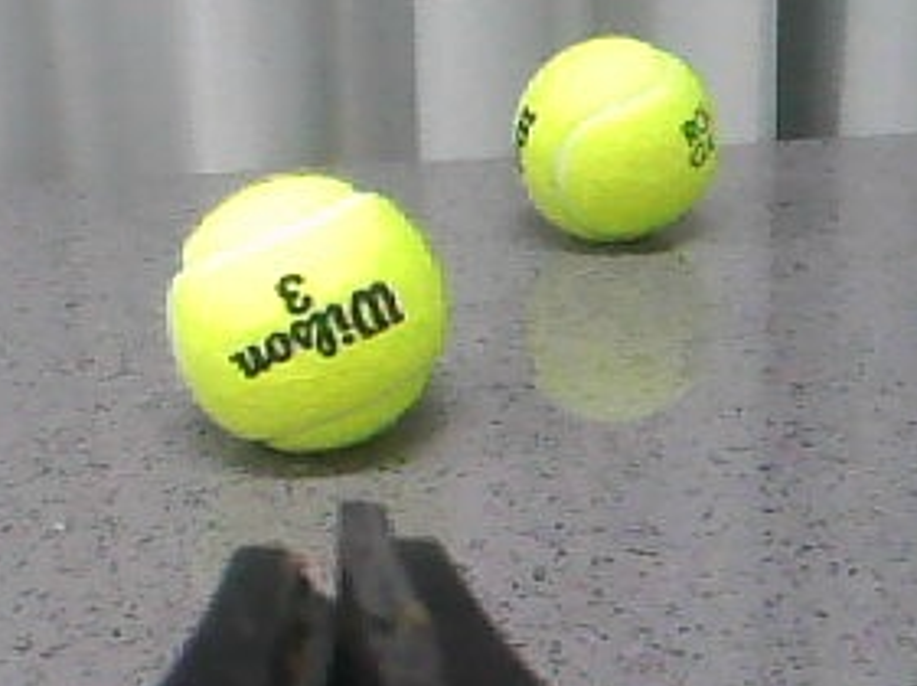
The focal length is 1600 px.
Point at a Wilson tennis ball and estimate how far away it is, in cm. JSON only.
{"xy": [611, 119], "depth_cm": 51.0}
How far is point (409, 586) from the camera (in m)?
0.108
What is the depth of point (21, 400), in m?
0.442
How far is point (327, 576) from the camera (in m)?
0.339
